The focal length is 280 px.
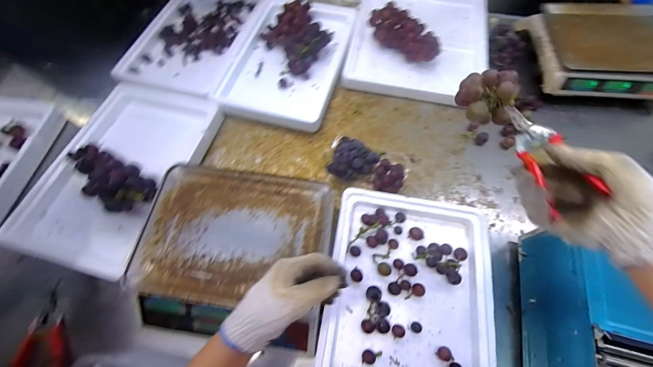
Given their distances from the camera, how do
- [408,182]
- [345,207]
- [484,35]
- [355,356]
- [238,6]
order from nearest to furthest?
1. [355,356]
2. [345,207]
3. [408,182]
4. [484,35]
5. [238,6]

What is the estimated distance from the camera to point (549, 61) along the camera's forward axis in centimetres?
75.4

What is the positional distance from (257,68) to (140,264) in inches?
23.34

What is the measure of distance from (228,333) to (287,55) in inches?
28.44

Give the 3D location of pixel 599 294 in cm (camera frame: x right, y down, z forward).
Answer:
(39.1, 15.8, 40.4)

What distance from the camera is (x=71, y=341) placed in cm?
55.0

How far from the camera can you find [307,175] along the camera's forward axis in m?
0.682

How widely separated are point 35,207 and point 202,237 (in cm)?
46.3

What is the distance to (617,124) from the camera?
0.818 m

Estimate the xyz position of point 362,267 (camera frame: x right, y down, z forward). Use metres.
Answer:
(0.072, 0.170, 0.568)

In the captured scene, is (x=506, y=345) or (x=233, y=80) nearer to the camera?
(x=506, y=345)

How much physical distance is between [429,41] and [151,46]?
83.3cm

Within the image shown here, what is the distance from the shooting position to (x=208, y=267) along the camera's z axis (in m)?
0.493

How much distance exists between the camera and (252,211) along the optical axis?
0.533 metres

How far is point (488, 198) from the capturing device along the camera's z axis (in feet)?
2.153

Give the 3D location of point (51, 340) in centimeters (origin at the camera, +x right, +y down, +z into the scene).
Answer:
(-53.1, 30.4, 54.4)

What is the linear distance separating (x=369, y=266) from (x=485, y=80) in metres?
0.386

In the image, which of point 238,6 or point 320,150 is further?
point 238,6

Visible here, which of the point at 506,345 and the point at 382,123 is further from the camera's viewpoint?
the point at 382,123

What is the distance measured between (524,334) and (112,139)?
103.6 cm

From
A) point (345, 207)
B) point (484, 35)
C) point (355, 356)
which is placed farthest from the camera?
point (484, 35)

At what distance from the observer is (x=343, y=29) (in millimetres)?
868

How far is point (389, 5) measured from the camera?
2.604 ft
